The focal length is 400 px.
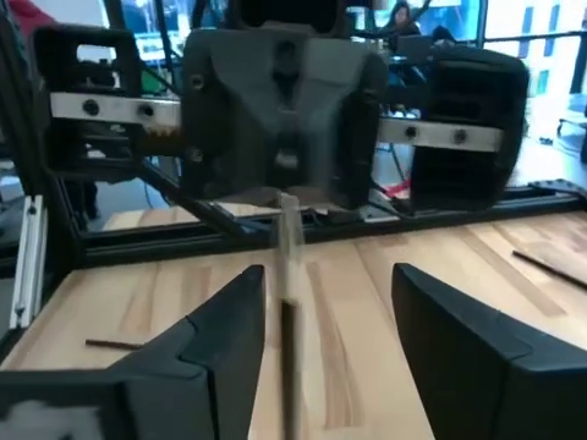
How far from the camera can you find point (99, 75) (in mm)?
161

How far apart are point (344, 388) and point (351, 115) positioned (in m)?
0.242

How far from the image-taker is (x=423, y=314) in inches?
3.36

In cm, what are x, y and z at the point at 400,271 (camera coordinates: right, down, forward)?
(2.7, 1.3, 10.0)

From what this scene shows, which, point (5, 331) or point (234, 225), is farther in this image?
point (234, 225)

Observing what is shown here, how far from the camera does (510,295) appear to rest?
40.7 cm

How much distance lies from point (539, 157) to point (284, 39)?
366.7 cm

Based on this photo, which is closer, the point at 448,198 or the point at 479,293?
the point at 448,198

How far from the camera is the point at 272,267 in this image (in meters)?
0.485

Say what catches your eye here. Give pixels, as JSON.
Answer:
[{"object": "pale brush", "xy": [286, 262]}]

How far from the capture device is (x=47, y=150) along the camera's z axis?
0.540ft

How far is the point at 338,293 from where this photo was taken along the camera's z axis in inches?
17.09

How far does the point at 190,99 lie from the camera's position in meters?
0.134

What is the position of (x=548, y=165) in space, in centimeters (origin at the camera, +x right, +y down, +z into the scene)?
(194.5, -41.5, 298.8)

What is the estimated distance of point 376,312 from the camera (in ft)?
1.316

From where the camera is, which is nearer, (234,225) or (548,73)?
(234,225)

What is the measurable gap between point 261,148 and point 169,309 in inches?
13.75

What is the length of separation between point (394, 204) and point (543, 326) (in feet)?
0.815
